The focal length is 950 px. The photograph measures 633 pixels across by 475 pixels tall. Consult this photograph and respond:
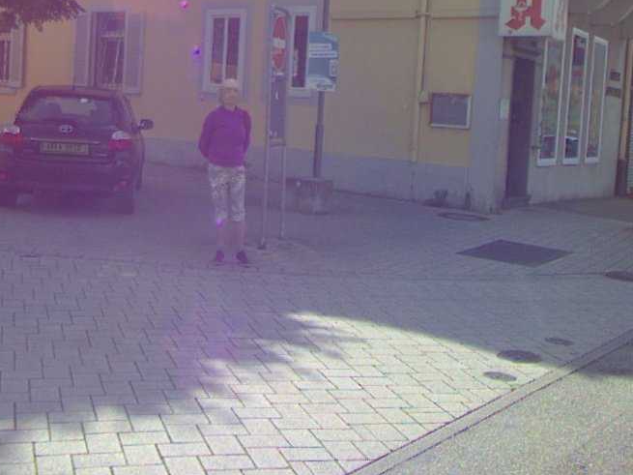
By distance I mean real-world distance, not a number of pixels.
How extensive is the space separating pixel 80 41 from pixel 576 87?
10369mm

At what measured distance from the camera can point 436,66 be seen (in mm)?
15611

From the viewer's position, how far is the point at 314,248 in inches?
406

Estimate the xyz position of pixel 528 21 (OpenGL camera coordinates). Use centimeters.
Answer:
(314, 312, -1445)

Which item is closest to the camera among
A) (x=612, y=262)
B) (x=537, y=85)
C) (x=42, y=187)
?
(x=612, y=262)

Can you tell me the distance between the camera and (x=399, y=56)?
15966mm

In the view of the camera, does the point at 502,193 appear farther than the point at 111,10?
No

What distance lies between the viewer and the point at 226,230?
9.59 m

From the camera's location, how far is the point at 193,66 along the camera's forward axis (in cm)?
1852

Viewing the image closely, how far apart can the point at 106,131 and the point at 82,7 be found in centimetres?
982

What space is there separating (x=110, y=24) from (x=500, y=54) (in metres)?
8.91

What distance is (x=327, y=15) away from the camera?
1668cm

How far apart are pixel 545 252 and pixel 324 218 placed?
2.74m

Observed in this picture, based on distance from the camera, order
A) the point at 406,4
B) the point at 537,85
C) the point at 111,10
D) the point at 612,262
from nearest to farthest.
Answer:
the point at 612,262, the point at 406,4, the point at 537,85, the point at 111,10

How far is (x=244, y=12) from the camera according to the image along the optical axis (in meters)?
17.7

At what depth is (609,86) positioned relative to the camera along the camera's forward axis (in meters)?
21.9

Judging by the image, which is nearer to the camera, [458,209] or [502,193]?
[458,209]

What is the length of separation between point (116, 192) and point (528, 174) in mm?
8374

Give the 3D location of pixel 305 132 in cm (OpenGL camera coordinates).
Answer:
(-21, 184, -1717)

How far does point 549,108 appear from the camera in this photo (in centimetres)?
1804

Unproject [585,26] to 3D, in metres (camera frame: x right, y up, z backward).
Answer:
(5.39, 4.13, -19.68)

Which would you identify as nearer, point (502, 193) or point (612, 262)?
point (612, 262)

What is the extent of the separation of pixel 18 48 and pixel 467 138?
1152cm
